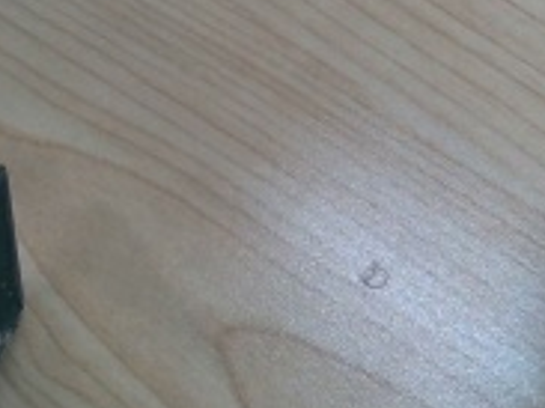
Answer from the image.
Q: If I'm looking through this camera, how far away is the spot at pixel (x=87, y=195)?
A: I'd estimate 10.7 centimetres.
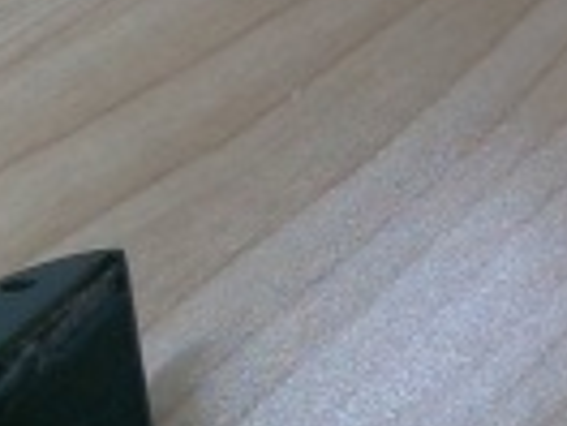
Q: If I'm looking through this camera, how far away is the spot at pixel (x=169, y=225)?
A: I'd estimate 11.8 centimetres.
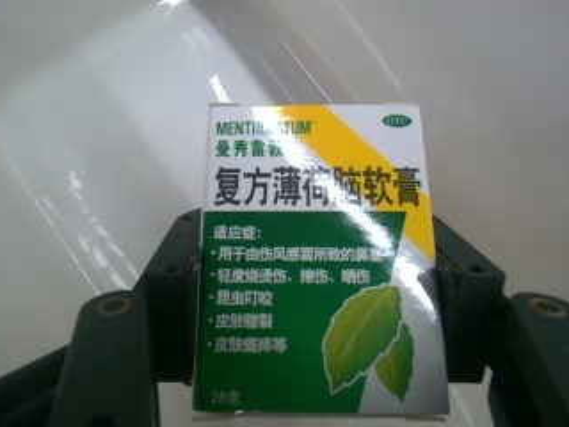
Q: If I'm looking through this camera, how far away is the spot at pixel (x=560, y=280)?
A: I'd estimate 20.7 centimetres.
